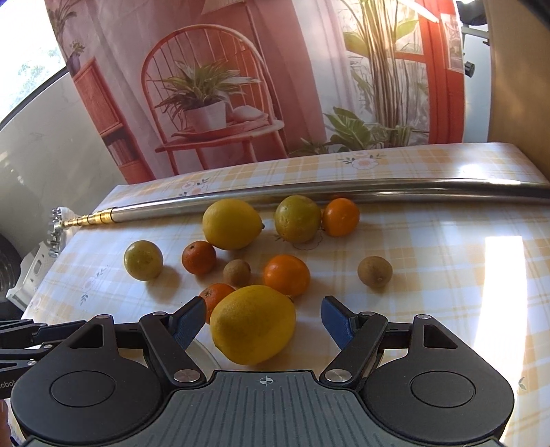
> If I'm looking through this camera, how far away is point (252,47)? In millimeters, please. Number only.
513
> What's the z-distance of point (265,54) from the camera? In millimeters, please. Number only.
524
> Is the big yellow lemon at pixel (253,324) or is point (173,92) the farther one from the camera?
point (173,92)
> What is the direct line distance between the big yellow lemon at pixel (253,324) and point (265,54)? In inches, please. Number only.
25.2
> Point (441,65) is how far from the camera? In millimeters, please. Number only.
389
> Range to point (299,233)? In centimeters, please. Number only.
24.7
